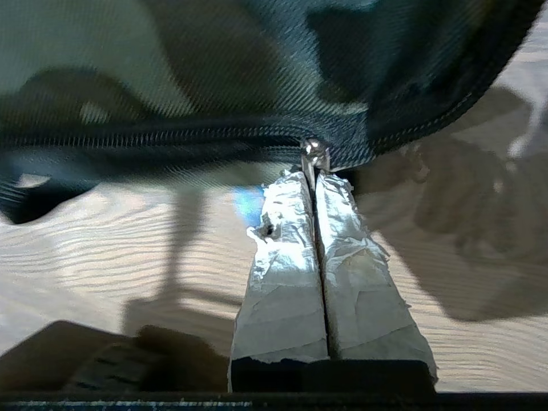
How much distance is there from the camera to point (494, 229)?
10.49 inches

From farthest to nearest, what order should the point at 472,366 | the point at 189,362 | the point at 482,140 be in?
1. the point at 189,362
2. the point at 472,366
3. the point at 482,140

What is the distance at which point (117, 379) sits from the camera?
1.000 ft

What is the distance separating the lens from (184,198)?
31.3cm

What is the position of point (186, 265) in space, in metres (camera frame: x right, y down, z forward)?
(-0.079, 0.055, 0.335)

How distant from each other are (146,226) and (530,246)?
307 mm

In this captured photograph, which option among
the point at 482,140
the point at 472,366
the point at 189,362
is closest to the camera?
the point at 482,140

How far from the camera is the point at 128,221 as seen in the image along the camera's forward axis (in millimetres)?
332

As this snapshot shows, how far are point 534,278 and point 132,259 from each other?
0.34 meters

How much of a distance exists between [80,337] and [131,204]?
0.19 m

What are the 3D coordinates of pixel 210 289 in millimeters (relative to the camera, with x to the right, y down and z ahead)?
(-58, 77, 340)

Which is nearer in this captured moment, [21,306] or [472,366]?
[472,366]

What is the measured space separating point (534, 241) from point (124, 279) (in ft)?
1.15

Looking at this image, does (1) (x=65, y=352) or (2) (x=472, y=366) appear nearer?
(2) (x=472, y=366)

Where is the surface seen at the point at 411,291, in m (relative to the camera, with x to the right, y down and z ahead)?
(0.112, 0.070, 0.297)

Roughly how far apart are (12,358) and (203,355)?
259mm

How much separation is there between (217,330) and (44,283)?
19.1 cm

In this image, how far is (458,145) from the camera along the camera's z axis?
0.827ft

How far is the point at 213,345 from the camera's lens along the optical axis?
1.196ft

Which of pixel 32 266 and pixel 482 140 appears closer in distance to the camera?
pixel 482 140

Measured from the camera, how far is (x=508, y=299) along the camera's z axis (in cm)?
28.2

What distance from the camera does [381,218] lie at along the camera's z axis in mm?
282

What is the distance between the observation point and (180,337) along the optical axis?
0.37 meters
